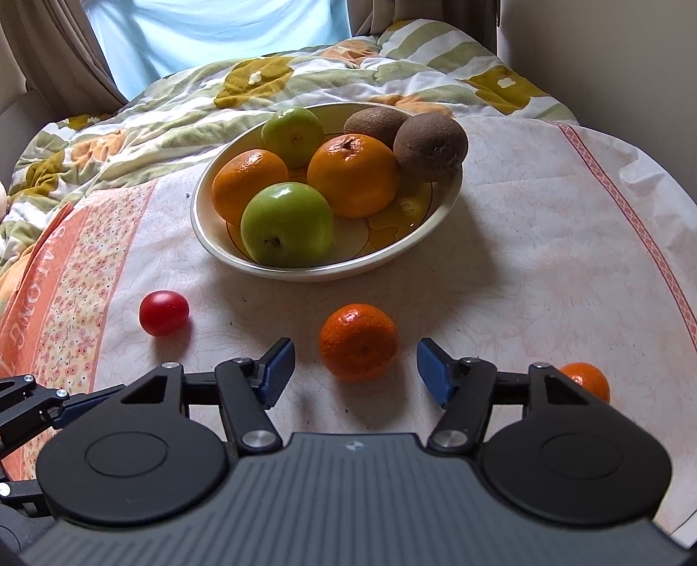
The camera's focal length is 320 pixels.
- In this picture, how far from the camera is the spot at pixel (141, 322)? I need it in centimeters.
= 18.0
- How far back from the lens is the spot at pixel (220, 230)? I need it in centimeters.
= 22.4
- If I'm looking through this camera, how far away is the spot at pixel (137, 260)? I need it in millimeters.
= 241
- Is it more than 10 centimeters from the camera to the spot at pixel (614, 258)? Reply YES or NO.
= YES
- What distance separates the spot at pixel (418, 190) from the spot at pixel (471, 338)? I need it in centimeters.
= 11.9
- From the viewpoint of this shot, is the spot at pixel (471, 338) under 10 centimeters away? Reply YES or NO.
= NO
